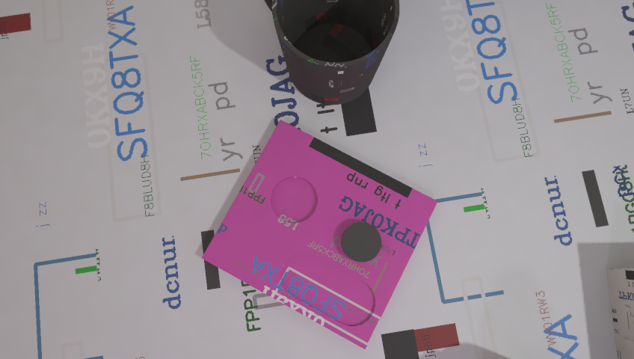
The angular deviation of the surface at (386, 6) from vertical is 2 degrees.
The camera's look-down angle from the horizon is 81 degrees.
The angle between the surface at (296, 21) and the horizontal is 87 degrees.
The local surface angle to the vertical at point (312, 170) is 90 degrees.
